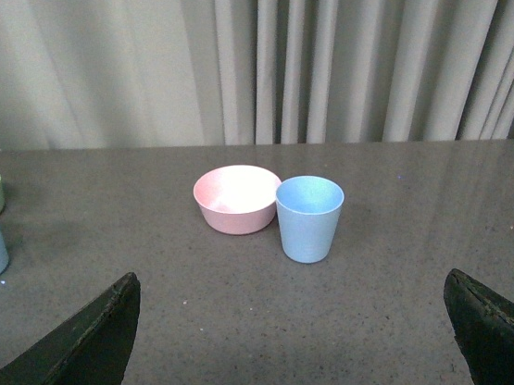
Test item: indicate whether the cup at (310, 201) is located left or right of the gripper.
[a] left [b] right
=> b
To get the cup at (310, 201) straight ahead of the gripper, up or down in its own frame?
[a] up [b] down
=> b
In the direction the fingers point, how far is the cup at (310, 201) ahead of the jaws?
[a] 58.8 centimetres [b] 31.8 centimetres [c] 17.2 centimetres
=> b
